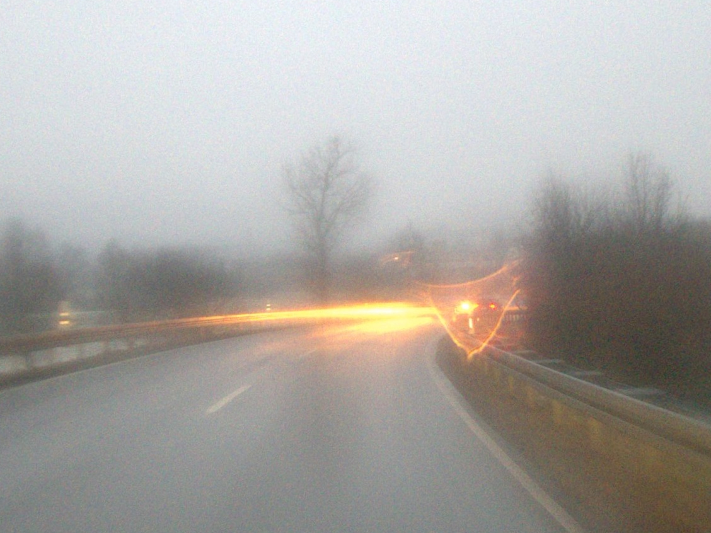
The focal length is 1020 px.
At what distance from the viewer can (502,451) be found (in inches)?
410

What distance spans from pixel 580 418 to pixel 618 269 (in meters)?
10.9

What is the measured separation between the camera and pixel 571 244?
102 feet

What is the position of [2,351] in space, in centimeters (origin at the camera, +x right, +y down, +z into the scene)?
(-569, 130, 1620)

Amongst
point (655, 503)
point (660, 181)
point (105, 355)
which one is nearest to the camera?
point (655, 503)

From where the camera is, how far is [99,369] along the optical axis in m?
19.9

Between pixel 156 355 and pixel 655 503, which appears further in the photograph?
pixel 156 355

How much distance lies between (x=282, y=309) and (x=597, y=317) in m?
21.9

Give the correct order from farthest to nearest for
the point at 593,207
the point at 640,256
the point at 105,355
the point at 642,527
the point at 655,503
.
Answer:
1. the point at 593,207
2. the point at 640,256
3. the point at 105,355
4. the point at 655,503
5. the point at 642,527

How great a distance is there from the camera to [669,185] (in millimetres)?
40999

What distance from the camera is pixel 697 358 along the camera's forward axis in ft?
76.3

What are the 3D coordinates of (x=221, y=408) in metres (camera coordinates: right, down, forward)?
(-1.79, 1.81, 13.52)

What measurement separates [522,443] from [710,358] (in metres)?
11.7

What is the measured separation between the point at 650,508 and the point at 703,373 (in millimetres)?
17867

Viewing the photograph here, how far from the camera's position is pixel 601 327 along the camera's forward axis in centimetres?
2471

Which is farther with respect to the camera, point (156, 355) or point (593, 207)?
point (593, 207)

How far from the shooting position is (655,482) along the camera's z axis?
349 inches

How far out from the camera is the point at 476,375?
20.6 meters

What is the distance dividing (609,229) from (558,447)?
63.1ft

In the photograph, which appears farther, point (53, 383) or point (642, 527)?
point (53, 383)

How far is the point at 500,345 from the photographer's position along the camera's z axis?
54.7ft

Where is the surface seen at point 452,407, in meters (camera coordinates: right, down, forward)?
(1.40, 1.94, 14.72)

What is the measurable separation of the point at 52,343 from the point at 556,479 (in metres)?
13.7
